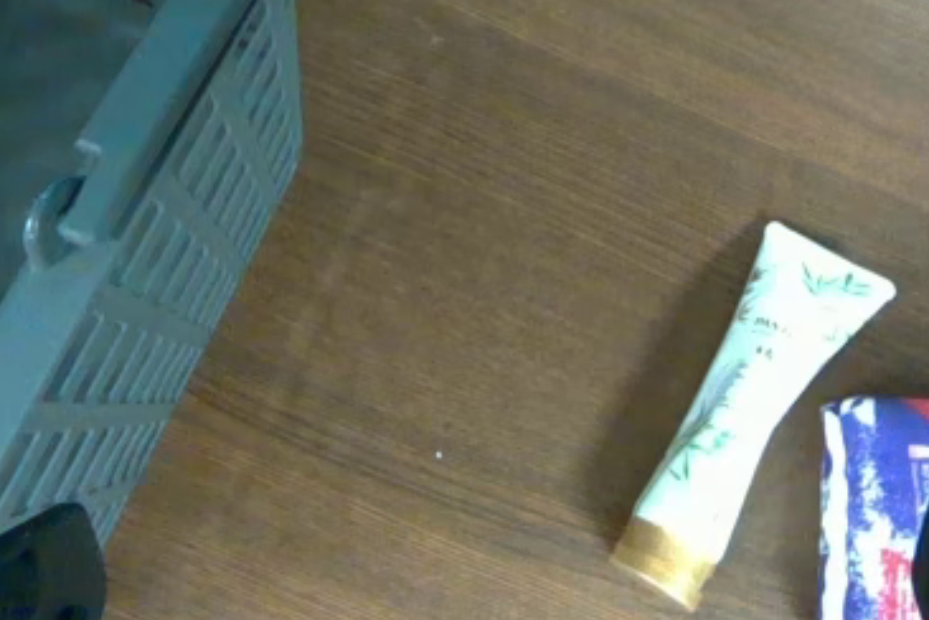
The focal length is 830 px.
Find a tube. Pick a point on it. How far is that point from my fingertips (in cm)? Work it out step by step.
Where the fingertips would meet: pixel (507, 546), depth: about 9.5 cm
Tube: pixel (813, 293), depth: about 45.6 cm
Ahead = object depth - fingertip depth = 45.6 - 9.5 = 36.1 cm
Right of the fingertips: about 16.6 cm
Down from the fingertips: about -1.2 cm
Distance = sqrt(ahead^2 + right^2 + down^2) = sqrt(36.1^2 + 16.6^2 + (-1.2)^2) = 39.8 cm
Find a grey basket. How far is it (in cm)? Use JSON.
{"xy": [1, 49], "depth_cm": 46.2}
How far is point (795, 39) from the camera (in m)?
0.52
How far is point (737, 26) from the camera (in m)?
0.52
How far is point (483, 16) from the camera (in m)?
0.51
